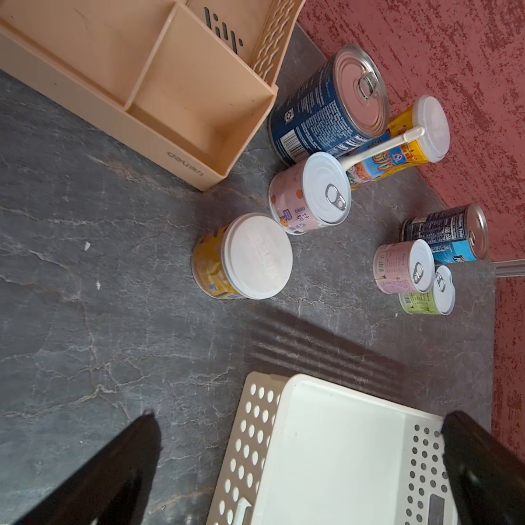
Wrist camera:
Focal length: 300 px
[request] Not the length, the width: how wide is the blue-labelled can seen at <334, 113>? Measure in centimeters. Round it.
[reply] about 9 cm
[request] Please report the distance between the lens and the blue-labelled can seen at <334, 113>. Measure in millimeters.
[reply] about 284 mm
